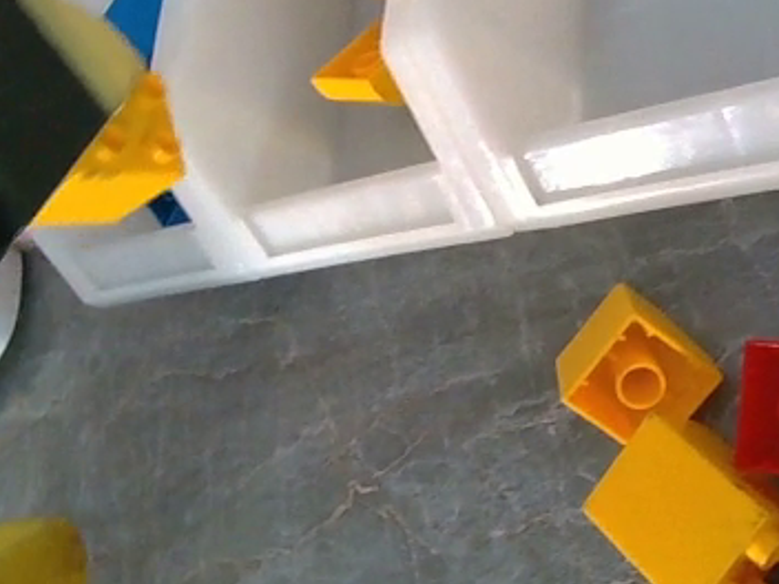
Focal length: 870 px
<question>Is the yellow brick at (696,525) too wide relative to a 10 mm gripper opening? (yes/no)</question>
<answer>Yes.</answer>
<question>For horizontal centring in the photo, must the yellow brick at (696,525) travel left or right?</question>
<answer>Left.</answer>
